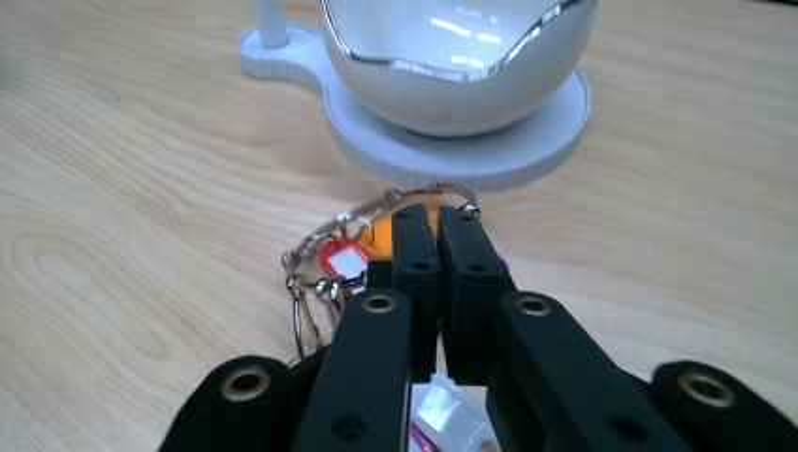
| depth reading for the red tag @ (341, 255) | 19.6 cm. |
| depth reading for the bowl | 17.5 cm. |
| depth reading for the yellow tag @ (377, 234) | 20.7 cm. |
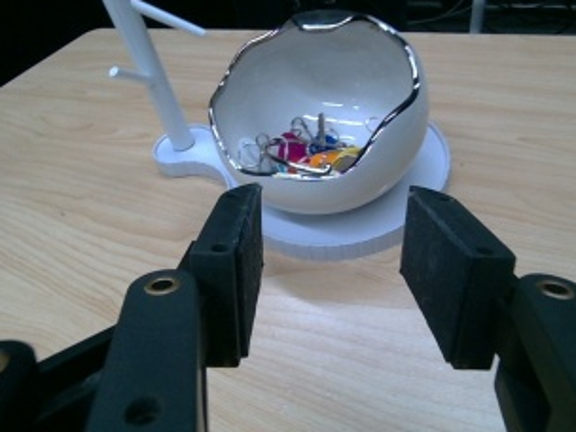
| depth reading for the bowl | 31.8 cm. |
